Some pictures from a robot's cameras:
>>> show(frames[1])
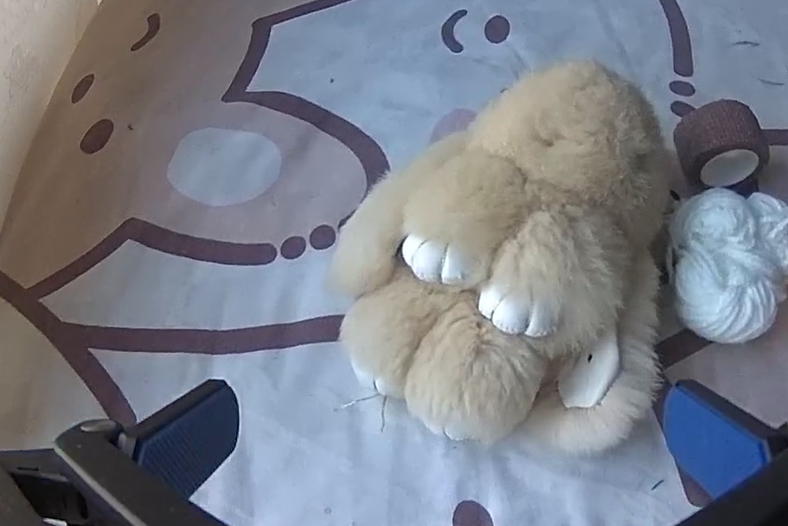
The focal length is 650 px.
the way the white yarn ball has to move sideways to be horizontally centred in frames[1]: left.
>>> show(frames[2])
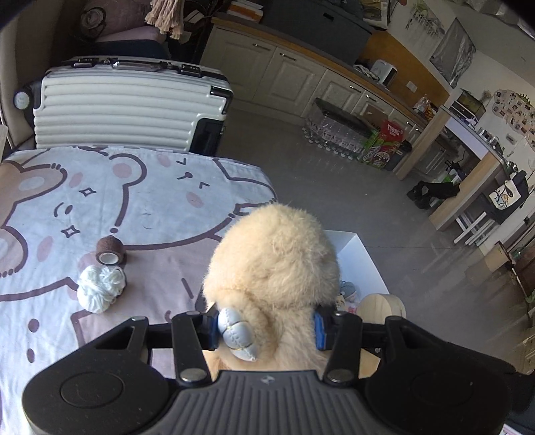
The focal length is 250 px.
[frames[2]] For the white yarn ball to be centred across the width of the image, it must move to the right.
